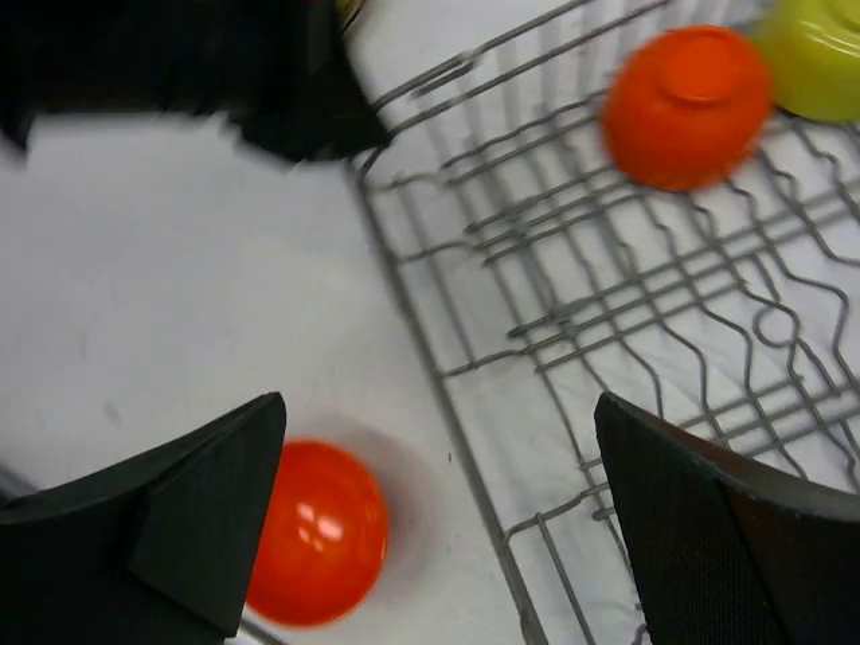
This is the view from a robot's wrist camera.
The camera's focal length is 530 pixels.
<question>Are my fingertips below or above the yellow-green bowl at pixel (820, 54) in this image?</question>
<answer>below</answer>
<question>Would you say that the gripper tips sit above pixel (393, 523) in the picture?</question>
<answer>yes</answer>
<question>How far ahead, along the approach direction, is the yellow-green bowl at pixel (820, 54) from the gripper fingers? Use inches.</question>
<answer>9.9 inches</answer>
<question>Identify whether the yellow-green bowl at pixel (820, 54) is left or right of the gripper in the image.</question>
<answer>right</answer>
